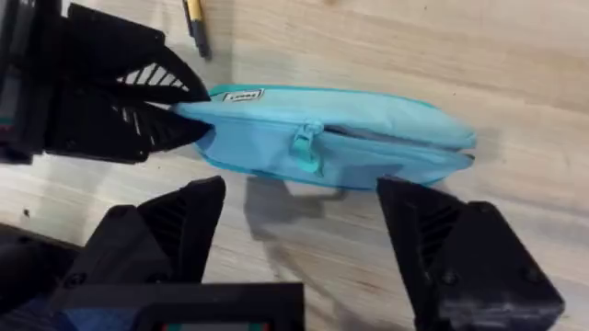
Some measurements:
depth reading for the spot at pixel (19, 211) ... 14 inches.
the spot at pixel (395, 318) vs the spot at pixel (17, 23) nearer ... The spot at pixel (17, 23).
depth of the spot at pixel (517, 97) ... 12 inches.
sensor-to-spot at pixel (305, 39) distance ... 12 inches.
the spot at pixel (251, 262) camera depth ... 13 inches.
